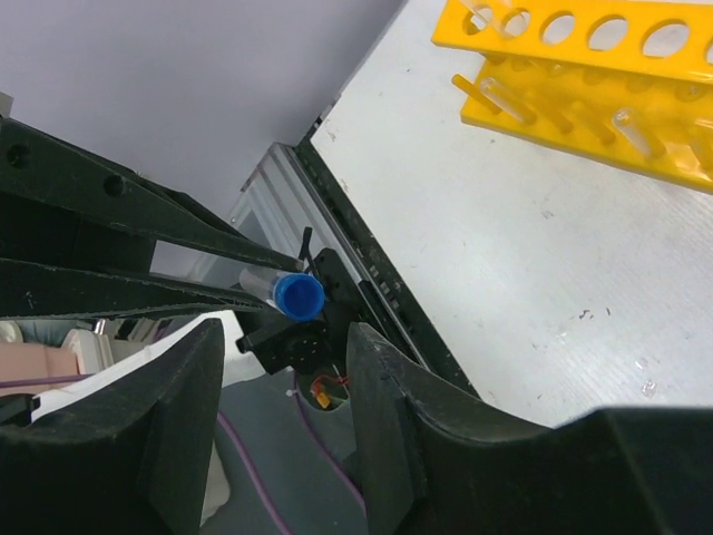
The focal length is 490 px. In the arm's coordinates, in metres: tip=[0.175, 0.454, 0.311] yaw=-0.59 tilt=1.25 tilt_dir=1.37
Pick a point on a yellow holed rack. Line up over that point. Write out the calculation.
Yellow holed rack: pixel (660, 116)
Going straight down, the gripper lands at: (601, 349)
Offset right in the image ≈ 0.058 m
Offset up in the image ≈ 0.154 m
Image right, in the arm's axes = (cos(yaw), sin(yaw)) = (cos(-0.59), sin(-0.59)) = (0.831, -0.556)
Image up, in the arm's axes = (-sin(yaw), cos(yaw)) = (0.556, 0.831)
Move = offset right × image right + offset up × image up = 0.058 × (0.831, -0.556) + 0.154 × (0.556, 0.831) = (0.134, 0.096) m
Goal = tip + move = (0.175, 0.454) + (0.134, 0.096) = (0.309, 0.550) m
Length of the move = √(0.134² + 0.096²) = 0.165 m
Lined up before moving (within 0.02 m)? 0.165 ≥ 0.02, so no
